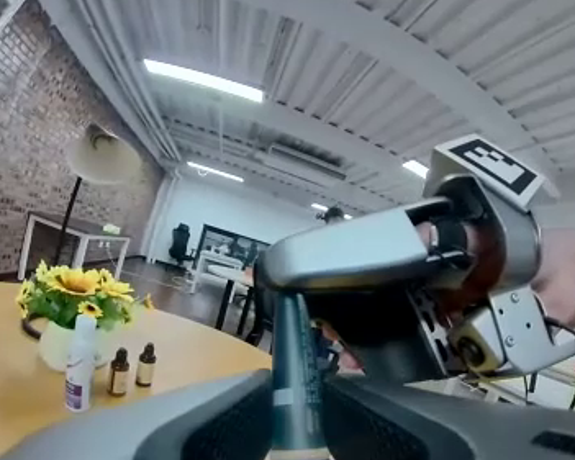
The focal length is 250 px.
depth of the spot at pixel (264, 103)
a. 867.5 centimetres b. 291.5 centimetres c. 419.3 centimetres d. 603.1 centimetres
b

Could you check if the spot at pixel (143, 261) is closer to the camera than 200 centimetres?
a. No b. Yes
a

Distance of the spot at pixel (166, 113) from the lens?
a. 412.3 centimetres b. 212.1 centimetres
a

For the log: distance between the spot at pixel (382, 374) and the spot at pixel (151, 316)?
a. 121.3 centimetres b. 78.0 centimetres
b

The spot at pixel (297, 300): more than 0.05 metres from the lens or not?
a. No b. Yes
b

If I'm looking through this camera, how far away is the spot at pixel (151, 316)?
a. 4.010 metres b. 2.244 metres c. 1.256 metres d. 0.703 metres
d

